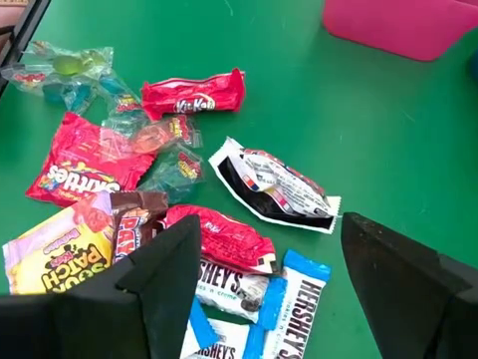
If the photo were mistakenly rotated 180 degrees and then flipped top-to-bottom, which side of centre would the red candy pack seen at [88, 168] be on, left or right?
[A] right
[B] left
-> [A]
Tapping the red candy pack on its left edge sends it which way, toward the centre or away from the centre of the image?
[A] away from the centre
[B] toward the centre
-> [B]
